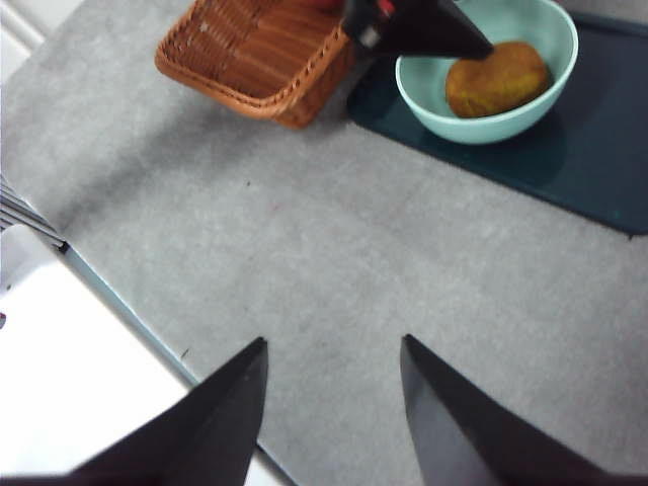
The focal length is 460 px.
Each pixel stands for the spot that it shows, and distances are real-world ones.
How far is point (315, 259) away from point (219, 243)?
96 mm

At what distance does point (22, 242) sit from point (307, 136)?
1.085 feet

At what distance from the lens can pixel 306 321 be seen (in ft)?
1.119

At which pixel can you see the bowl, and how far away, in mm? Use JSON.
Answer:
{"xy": [436, 86], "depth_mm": 366}

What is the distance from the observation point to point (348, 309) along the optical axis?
13.13 inches

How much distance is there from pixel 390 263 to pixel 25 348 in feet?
1.139

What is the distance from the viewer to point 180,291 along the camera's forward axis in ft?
1.289

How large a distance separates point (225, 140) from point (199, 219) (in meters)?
0.088

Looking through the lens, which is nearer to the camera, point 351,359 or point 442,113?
point 351,359

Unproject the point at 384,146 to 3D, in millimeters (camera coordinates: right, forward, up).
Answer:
(44, 385, 81)

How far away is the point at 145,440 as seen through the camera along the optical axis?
0.245ft

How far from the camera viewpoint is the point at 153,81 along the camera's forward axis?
0.534 m

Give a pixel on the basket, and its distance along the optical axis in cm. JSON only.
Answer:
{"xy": [254, 52], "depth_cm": 47.9}

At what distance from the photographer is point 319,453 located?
300 millimetres

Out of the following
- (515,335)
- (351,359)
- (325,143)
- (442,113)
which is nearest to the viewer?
(515,335)

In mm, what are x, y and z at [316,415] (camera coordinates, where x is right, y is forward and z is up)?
(-11, 310, -118)

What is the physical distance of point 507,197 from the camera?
0.329m

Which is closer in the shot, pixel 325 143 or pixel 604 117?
pixel 604 117

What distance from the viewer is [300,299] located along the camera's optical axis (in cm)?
35.1
